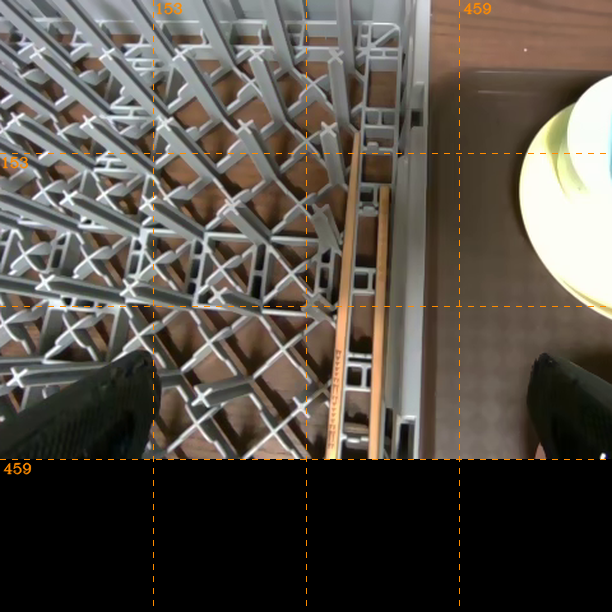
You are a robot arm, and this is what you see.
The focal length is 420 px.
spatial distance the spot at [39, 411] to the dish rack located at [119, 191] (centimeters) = 31.5
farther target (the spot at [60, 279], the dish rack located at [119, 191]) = dish rack located at [119, 191]
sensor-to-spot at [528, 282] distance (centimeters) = 29.7
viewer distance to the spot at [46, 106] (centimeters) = 38.2
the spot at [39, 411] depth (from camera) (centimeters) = 7.0
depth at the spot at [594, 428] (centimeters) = 6.7
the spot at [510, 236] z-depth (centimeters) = 30.9
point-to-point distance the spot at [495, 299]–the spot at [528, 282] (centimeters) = 2.8
